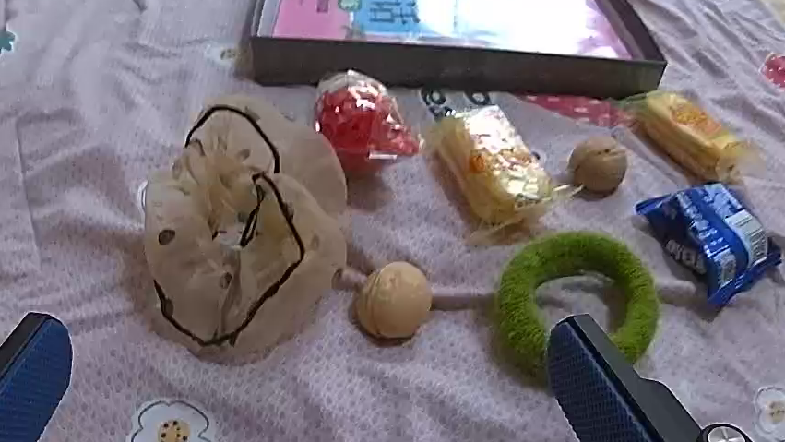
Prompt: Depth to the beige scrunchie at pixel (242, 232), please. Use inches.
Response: Approx. 9.5 in

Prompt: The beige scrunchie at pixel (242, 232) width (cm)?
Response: Approx. 9.2 cm

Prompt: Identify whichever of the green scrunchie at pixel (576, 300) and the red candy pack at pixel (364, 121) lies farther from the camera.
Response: The red candy pack

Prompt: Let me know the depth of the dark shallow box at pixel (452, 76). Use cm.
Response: Approx. 37.5 cm

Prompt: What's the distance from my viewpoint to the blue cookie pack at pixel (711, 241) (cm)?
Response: Approx. 23.3 cm

